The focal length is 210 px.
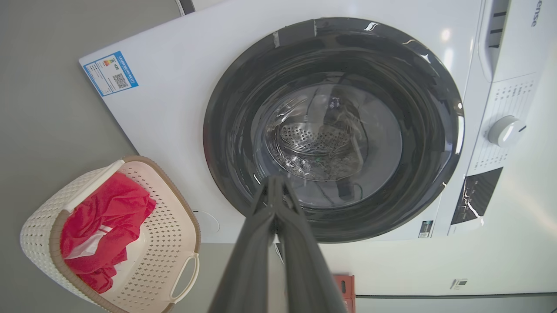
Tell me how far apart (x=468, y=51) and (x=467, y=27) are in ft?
0.119

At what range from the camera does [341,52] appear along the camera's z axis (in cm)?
32.1

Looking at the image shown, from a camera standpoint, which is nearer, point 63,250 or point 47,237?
point 47,237

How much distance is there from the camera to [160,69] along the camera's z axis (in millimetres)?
401

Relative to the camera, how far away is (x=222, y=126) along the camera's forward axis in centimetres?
41.9

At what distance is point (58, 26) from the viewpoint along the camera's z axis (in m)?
0.410

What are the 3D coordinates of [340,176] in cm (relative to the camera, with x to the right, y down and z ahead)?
(15.3, 6.5, 51.9)

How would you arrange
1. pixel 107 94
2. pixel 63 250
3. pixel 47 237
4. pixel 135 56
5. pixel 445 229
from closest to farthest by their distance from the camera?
pixel 47 237 → pixel 63 250 → pixel 135 56 → pixel 107 94 → pixel 445 229

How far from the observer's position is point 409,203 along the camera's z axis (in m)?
0.445

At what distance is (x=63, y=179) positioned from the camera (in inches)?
15.58

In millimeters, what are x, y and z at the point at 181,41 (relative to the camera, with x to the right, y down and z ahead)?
(-169, -192, 366)

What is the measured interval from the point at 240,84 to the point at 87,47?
0.405 m

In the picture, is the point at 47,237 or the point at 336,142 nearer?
the point at 47,237

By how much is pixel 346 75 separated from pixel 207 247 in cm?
77.6

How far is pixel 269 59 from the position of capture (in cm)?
34.0

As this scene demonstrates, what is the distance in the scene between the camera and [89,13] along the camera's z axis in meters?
0.474

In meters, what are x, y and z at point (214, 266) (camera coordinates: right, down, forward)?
(-0.251, 0.461, 0.831)

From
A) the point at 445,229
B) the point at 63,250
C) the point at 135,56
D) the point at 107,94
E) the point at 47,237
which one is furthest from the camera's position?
the point at 445,229

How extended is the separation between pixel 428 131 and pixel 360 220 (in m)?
0.250

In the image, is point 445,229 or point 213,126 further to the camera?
point 445,229

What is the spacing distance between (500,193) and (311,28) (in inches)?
23.26

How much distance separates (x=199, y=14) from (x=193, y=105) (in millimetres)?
166

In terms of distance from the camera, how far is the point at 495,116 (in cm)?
36.9
